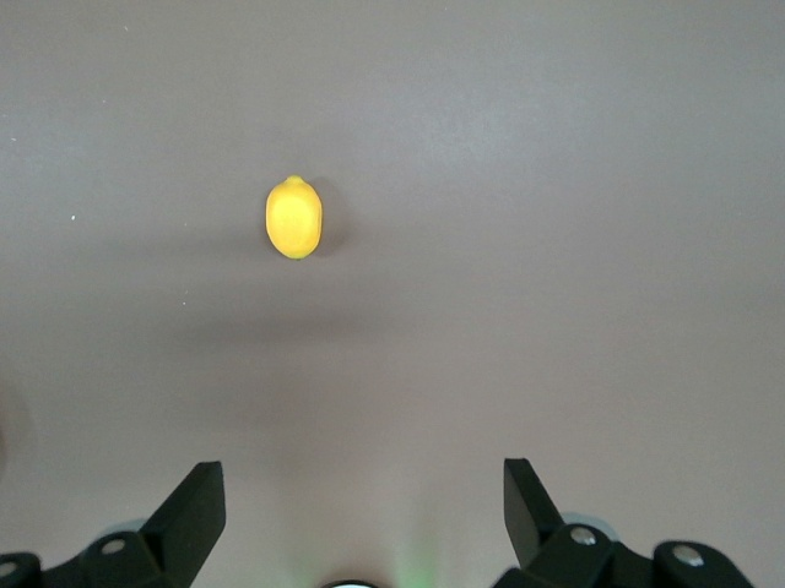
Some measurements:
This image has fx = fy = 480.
The lateral offset of the lemon at (292, 201) from the gripper fingertips is 0.095 m left.
